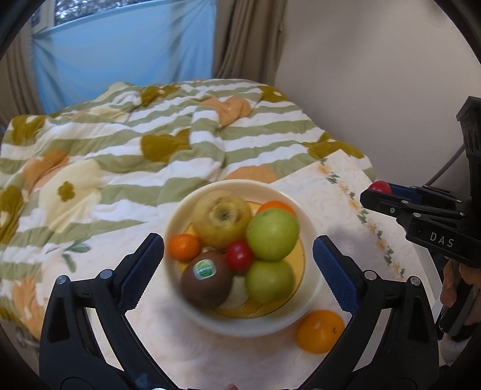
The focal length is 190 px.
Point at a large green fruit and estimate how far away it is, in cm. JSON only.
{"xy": [273, 230], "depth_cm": 16.0}
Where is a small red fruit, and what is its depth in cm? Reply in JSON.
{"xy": [239, 256], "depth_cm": 17.3}
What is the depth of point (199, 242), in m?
0.20
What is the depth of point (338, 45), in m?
0.65
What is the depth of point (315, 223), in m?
0.27
